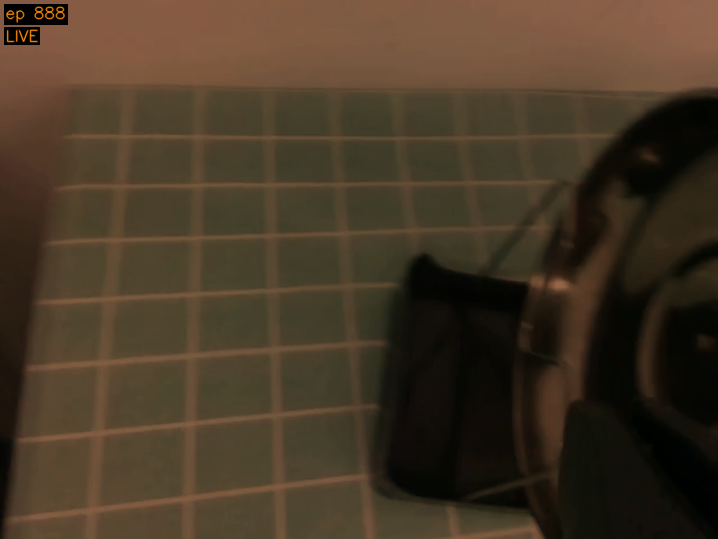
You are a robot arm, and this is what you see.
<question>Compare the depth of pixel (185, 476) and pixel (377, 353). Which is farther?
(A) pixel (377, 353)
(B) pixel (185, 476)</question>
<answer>A</answer>
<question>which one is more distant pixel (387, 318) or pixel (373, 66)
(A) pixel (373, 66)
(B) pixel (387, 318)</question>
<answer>A</answer>
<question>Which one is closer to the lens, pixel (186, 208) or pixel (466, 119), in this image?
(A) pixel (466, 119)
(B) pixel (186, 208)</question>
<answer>B</answer>
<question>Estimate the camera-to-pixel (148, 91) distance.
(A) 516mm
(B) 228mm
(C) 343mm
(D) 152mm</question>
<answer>A</answer>
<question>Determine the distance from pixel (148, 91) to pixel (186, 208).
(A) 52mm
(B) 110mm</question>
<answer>B</answer>
